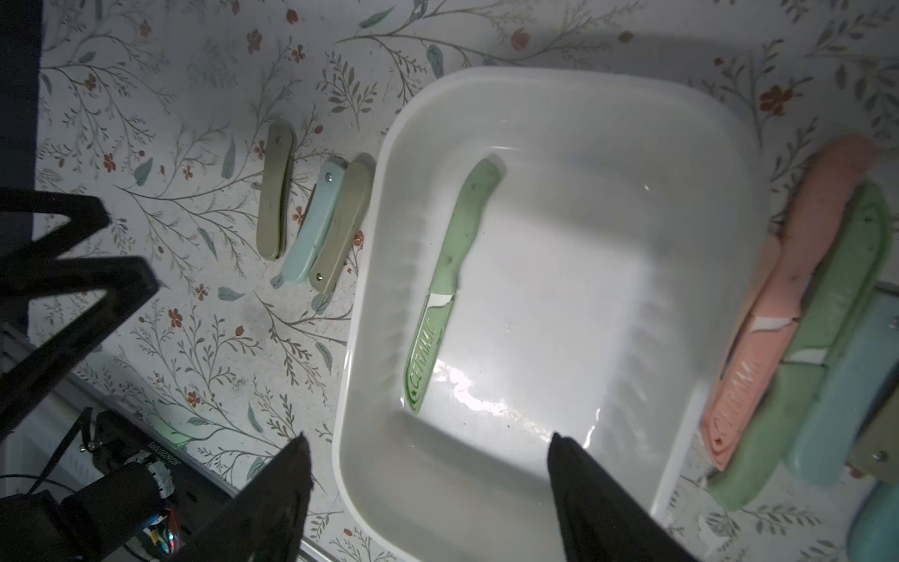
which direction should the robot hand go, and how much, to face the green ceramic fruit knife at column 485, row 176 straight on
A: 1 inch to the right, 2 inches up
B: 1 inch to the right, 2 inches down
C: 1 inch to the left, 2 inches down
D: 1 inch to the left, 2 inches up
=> A
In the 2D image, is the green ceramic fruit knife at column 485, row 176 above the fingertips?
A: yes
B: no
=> A
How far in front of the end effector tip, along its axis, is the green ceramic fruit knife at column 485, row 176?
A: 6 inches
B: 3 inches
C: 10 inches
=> A
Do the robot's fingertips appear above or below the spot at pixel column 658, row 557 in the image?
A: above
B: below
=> A
